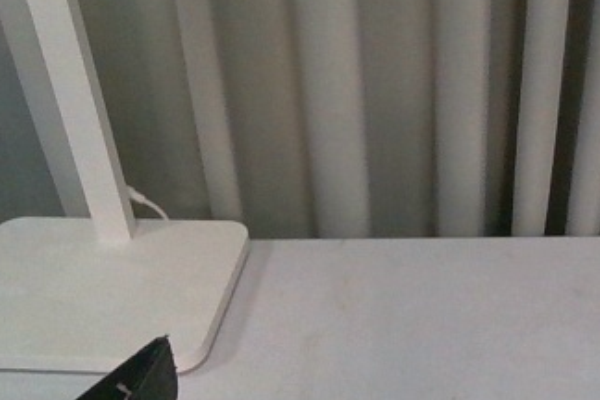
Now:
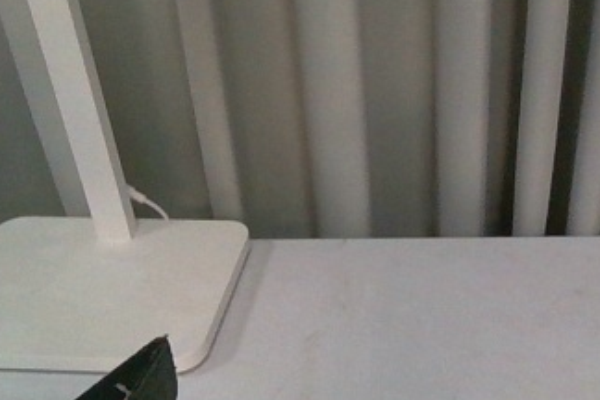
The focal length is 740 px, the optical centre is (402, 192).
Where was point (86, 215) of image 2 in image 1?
[85, 216]
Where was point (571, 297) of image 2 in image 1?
[571, 297]
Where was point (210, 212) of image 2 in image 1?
[209, 212]
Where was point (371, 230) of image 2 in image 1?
[370, 230]
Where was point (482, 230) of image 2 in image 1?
[481, 230]
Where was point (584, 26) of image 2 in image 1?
[583, 26]
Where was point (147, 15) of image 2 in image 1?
[146, 16]
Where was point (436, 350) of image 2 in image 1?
[436, 350]
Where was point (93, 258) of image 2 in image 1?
[92, 258]
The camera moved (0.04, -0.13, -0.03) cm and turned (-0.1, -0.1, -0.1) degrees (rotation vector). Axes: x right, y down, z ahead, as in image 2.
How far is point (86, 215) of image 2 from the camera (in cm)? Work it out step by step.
In image 1: (85, 216)
Lens distortion: small
Without the rotation = (85, 216) rotated by (0.1, 0.1, 0.1) degrees = (87, 214)
Parallax in x = 87 − 86 = 1 px, too small to triangulate
Depth ≈ 63.7 cm
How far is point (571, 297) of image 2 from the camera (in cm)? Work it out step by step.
In image 1: (571, 297)
Lens distortion: small
Without the rotation = (571, 297) rotated by (0.1, 0.1, 0.1) degrees = (572, 296)
Parallax in x = 572 − 571 = 1 px, too small to triangulate
Depth ≈ 53.8 cm
